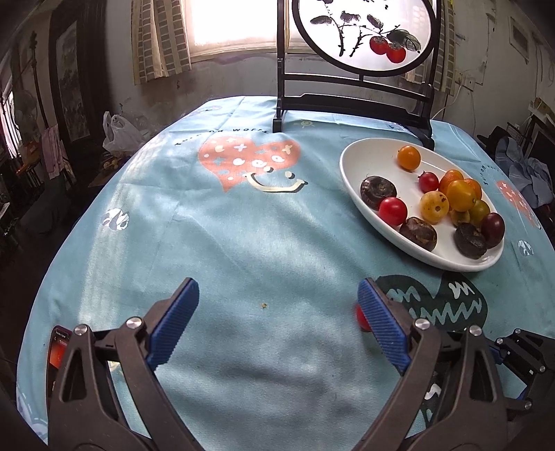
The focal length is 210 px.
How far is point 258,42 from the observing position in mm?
770

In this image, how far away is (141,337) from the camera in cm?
6.1

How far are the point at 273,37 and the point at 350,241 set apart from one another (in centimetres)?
106.4

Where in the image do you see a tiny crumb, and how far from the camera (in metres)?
(264, 305), 0.159 metres

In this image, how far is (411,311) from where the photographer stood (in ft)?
0.47

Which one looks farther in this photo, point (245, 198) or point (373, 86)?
point (373, 86)

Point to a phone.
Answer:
(57, 350)

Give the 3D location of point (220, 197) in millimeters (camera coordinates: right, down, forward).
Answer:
(-67, -27, 243)

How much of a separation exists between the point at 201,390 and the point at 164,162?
299mm

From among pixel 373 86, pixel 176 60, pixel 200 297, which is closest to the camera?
pixel 200 297

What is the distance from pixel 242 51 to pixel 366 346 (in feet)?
3.81

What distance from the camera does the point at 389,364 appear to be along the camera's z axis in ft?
0.39

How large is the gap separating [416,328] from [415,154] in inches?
11.67

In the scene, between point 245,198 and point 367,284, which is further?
point 245,198

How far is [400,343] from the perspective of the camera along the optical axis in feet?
0.20

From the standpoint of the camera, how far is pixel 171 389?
0.10 metres

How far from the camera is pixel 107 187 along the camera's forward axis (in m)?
0.26

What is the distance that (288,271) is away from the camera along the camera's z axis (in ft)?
0.58

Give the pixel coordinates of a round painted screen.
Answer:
(364, 35)

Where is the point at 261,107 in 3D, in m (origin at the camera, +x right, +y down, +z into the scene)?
(-0.042, -0.299, 0.508)
